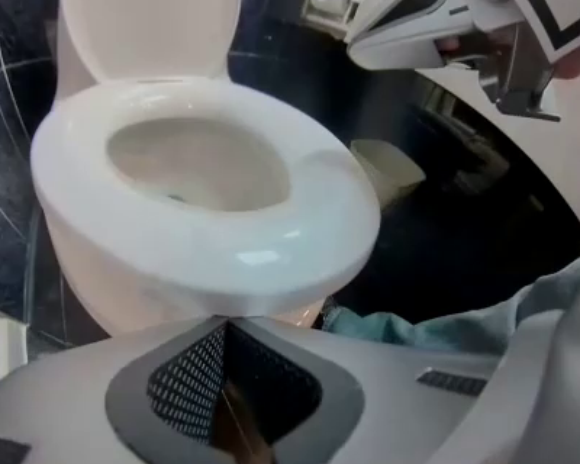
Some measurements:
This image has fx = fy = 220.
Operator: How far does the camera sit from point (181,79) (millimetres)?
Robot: 344 mm
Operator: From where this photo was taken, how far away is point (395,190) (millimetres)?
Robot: 616 mm
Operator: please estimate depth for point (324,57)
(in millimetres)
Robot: 747 mm
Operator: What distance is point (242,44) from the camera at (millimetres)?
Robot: 583 mm
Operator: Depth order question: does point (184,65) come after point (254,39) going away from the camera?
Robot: nope
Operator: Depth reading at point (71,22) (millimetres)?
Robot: 142 mm
